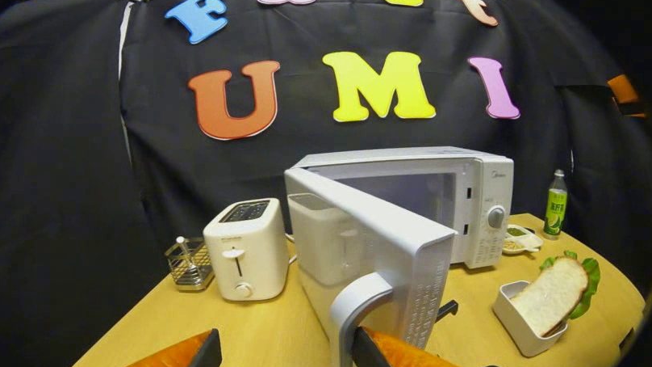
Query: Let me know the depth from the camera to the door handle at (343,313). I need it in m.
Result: 0.124 m
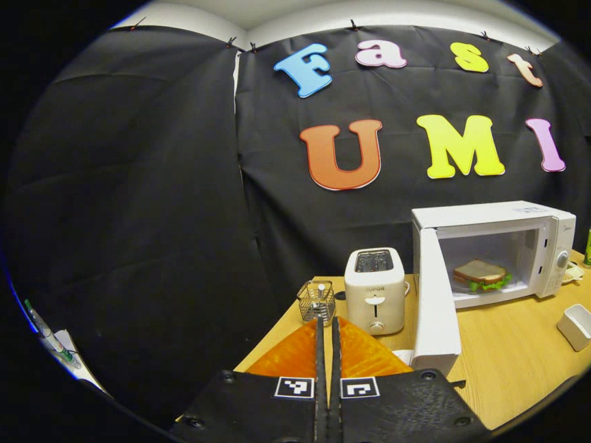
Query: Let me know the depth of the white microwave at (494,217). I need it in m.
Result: 0.308 m
